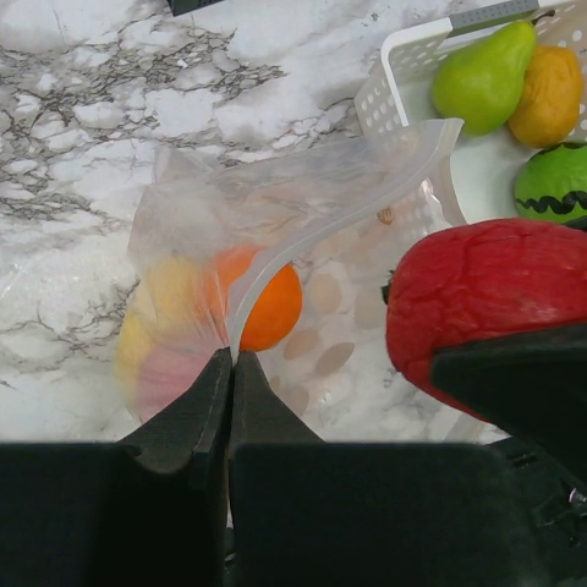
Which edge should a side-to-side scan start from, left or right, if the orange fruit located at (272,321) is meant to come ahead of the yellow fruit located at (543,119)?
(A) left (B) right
A
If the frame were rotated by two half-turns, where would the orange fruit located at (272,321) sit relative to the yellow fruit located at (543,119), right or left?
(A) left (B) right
A
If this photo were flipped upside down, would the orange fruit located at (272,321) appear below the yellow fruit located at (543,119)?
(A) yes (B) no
B
